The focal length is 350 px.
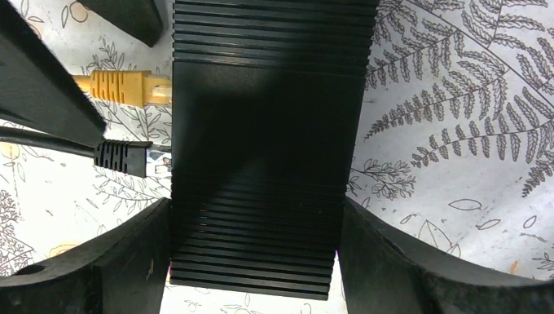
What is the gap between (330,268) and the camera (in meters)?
0.14

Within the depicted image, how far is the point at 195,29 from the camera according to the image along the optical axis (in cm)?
11.3

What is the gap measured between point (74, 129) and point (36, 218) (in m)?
0.12

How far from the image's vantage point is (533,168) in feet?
0.47

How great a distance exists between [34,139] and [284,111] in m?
0.11

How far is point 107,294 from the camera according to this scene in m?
0.08

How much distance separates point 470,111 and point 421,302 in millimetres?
96

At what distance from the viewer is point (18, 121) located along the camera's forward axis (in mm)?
103

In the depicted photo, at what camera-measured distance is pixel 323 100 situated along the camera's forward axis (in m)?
0.12

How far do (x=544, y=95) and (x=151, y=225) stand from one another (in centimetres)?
15.0

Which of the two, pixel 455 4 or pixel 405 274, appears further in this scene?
pixel 455 4

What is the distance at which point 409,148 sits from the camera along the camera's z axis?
0.488 feet

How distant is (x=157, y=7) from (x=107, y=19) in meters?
0.02

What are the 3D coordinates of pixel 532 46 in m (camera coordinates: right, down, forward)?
(0.092, -0.040, 0.133)

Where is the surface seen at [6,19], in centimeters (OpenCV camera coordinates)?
(-6.3, -3.2, 7.8)

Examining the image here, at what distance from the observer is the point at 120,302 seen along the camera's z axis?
0.09 metres

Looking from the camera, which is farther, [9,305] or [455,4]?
[455,4]

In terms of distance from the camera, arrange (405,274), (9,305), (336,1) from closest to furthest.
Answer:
(9,305) → (405,274) → (336,1)

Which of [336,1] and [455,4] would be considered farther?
[455,4]

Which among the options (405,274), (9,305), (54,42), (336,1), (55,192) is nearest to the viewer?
(9,305)

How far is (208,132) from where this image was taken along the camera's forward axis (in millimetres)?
124

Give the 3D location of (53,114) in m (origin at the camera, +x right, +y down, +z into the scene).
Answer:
(-0.066, -0.013, 0.100)

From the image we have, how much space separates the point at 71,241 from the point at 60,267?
0.13 m
